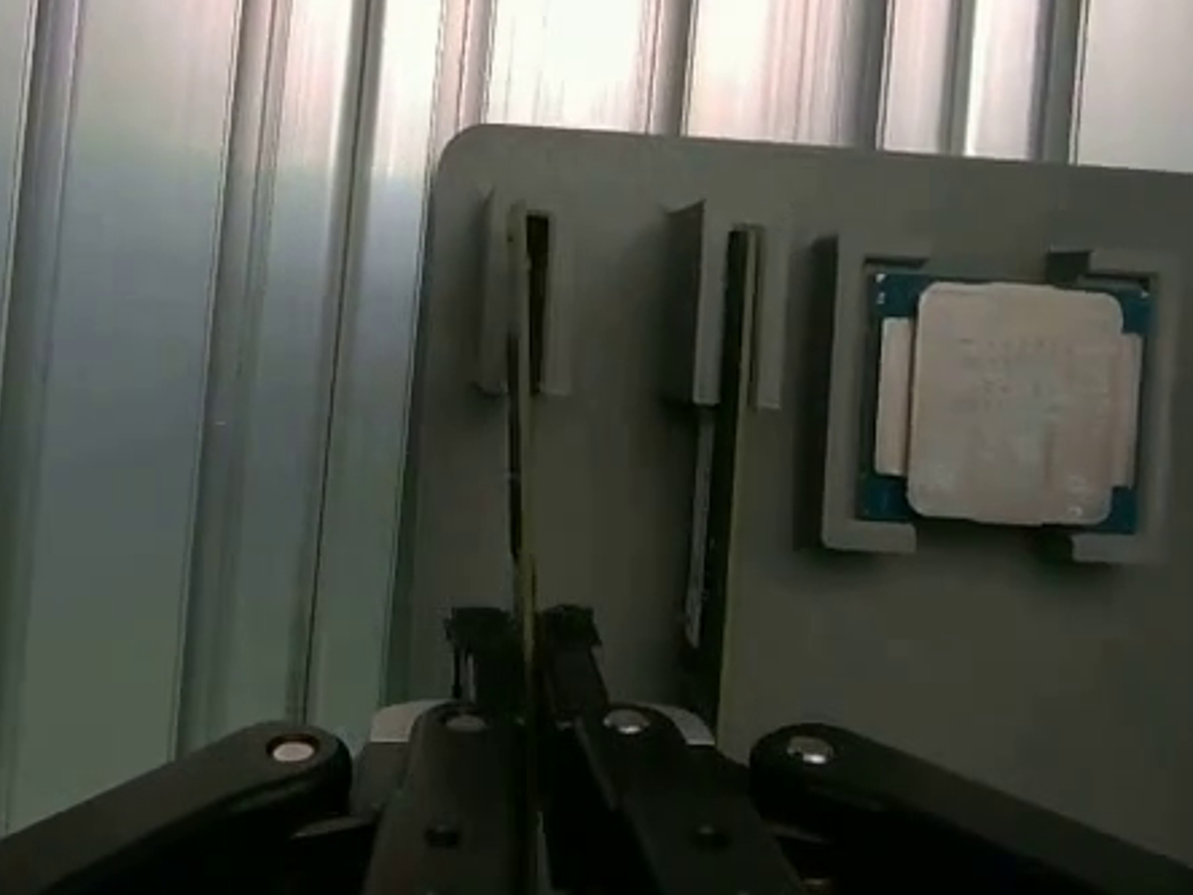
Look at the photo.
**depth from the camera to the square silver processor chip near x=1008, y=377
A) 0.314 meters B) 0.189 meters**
B

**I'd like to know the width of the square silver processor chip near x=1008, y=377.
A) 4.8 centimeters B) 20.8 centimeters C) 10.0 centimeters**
A

